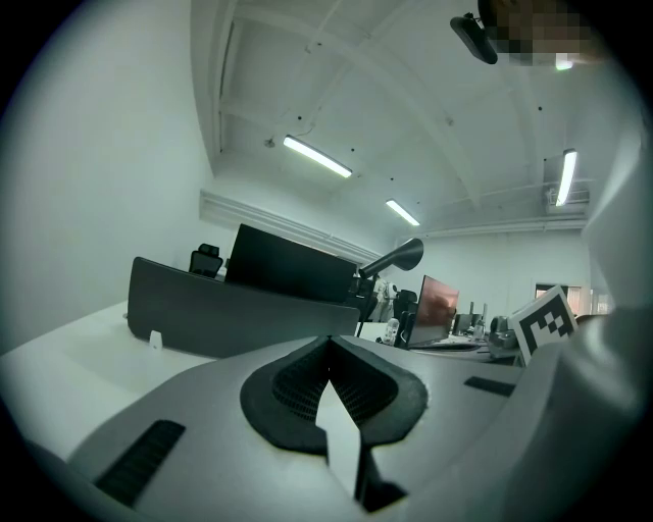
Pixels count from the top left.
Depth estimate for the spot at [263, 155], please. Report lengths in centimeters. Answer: Approximately 289.0 centimeters.
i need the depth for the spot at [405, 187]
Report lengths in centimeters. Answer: About 304.1 centimeters.
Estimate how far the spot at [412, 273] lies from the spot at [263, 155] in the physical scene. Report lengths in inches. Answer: Roughly 189.1 inches in a straight line.
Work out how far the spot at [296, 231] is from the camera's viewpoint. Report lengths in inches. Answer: Approximately 131.5 inches.
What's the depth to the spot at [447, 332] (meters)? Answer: Depth: 0.884 meters.
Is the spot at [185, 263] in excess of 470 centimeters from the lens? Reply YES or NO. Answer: NO
